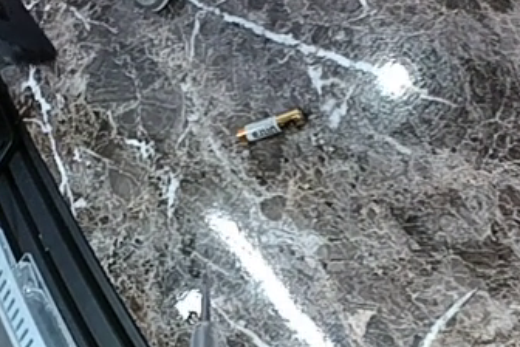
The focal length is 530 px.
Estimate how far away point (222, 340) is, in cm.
31.7
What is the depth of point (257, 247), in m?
0.314
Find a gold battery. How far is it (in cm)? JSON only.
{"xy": [270, 127], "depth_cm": 31.5}
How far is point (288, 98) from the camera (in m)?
0.320
